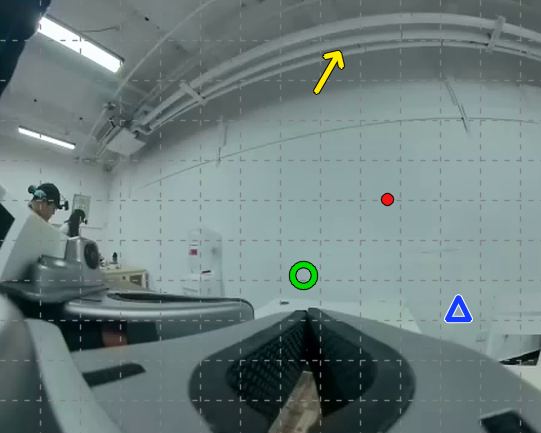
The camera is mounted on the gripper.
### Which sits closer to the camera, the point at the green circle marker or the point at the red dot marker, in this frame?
The point at the red dot marker

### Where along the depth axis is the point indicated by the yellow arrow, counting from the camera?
116.8 cm

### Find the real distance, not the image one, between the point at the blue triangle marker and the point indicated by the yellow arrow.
226.3 cm

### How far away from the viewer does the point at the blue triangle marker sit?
80.9 cm

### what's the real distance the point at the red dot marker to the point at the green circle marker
91.3 cm

